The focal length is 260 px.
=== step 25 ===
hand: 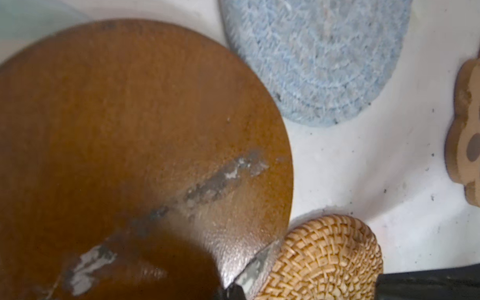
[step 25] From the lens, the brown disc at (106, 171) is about 7.4 cm away.
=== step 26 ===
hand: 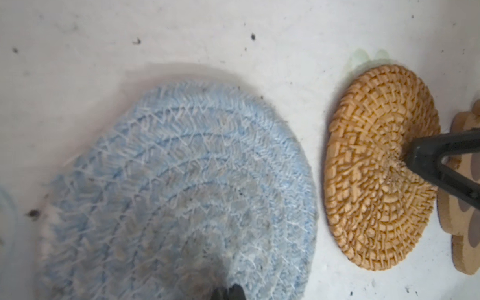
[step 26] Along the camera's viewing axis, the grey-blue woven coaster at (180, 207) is 8.7 cm out.
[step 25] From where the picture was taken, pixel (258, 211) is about 10.4 cm away.
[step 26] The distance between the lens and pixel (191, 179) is 8.9 cm.
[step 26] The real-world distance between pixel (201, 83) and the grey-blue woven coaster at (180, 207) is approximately 3.9 cm.
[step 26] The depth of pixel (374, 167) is 14.3 cm.
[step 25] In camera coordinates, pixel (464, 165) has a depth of 19.4 cm.
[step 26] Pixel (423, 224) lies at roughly 17.3 cm from the camera.
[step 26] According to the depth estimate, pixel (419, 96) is 16.1 cm from the camera.
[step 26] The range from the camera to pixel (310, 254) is 12.1 cm.
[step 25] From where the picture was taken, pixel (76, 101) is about 6.8 cm away.
